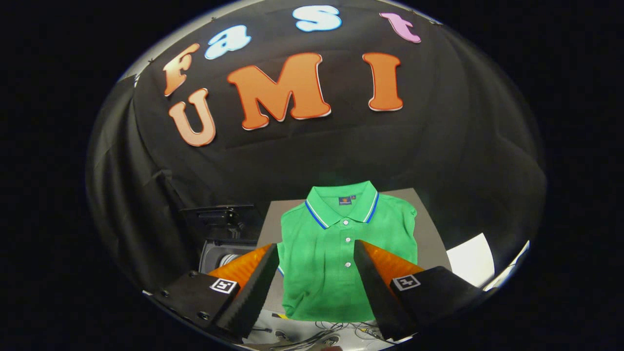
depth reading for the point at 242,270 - 0.094 m
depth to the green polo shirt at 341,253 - 0.271 m
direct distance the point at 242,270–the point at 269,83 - 0.665 m
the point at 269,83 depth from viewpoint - 0.491 m
